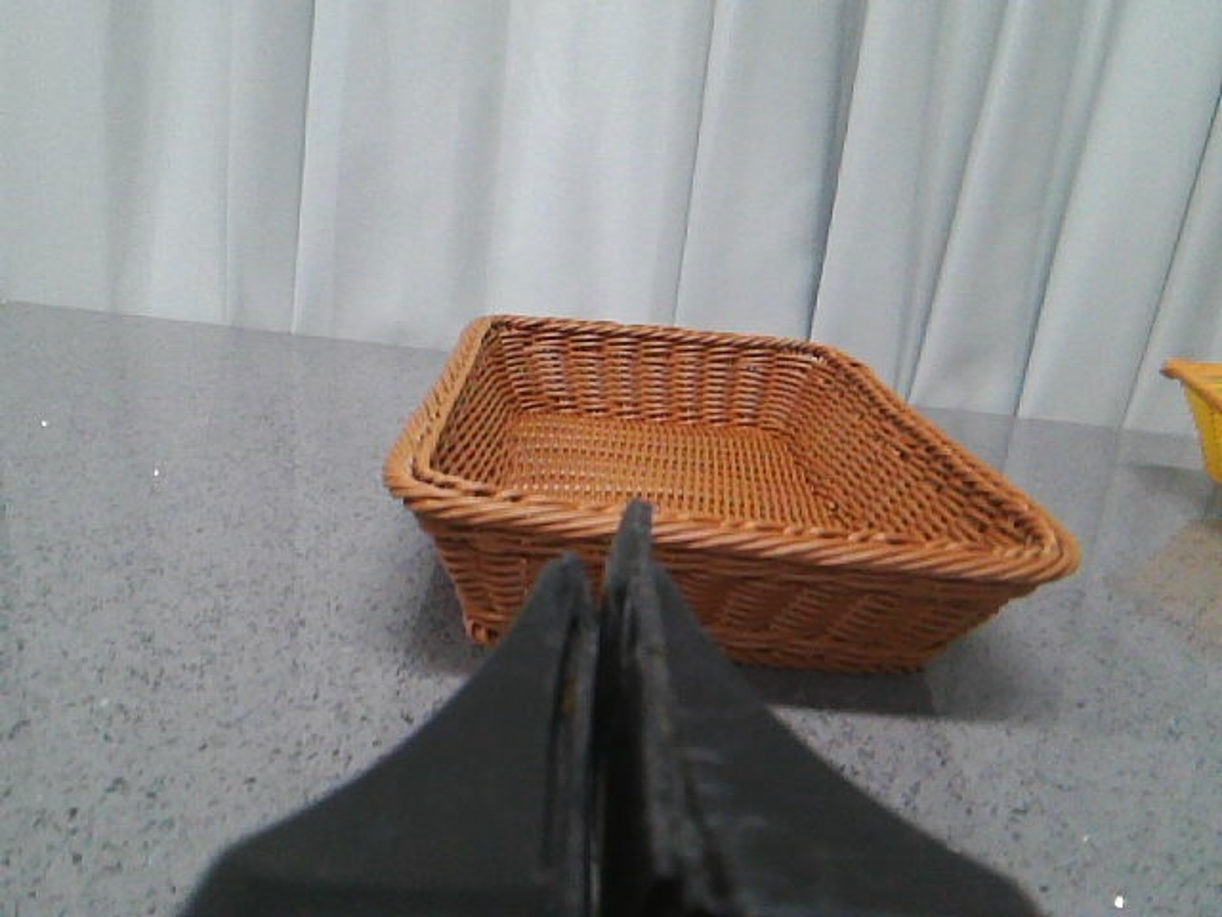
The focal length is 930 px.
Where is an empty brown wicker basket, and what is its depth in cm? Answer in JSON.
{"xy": [736, 488], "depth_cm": 50.3}
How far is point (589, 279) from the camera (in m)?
0.775
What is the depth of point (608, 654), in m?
0.107
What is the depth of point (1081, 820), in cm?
28.5
